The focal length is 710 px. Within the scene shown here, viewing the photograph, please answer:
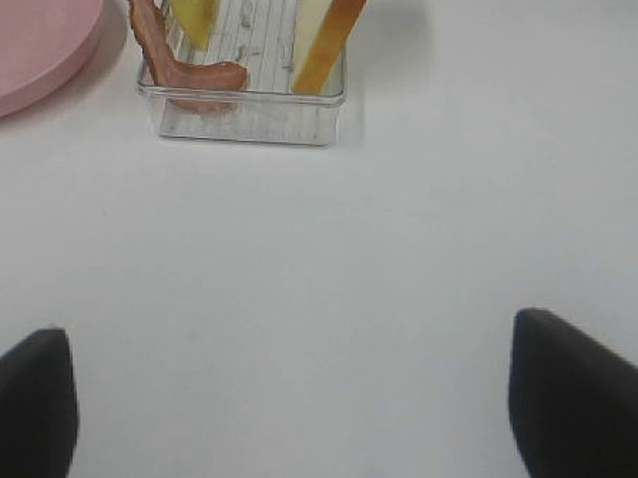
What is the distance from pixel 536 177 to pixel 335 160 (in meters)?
0.130

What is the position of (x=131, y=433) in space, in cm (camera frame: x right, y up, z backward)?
(-9.3, -9.6, -35.8)

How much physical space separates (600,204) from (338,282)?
177 mm

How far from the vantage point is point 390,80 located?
0.518 m

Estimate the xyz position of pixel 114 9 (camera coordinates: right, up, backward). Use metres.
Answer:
(-0.164, 0.184, -0.553)

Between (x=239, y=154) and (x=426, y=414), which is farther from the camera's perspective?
(x=239, y=154)

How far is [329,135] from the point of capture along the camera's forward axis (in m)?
0.470

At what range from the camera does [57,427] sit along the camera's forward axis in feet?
0.362

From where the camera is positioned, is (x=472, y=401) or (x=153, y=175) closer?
(x=472, y=401)

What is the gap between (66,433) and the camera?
0.114 m

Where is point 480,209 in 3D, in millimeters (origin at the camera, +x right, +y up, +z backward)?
(100, 19, -450)

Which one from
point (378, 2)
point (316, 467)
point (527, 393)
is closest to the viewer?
point (527, 393)

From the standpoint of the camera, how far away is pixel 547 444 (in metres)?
0.112

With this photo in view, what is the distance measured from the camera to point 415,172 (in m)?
0.466

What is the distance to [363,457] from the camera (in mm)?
357

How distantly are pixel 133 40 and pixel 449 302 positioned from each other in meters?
0.311

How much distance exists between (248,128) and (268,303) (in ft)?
0.418

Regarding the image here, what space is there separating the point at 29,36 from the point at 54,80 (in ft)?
0.246

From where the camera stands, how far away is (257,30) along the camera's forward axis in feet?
1.786

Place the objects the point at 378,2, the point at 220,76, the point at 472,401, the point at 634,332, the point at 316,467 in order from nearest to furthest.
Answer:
the point at 316,467
the point at 472,401
the point at 634,332
the point at 220,76
the point at 378,2

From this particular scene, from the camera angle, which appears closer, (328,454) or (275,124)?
(328,454)

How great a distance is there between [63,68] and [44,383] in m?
0.416

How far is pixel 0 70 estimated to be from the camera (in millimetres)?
497
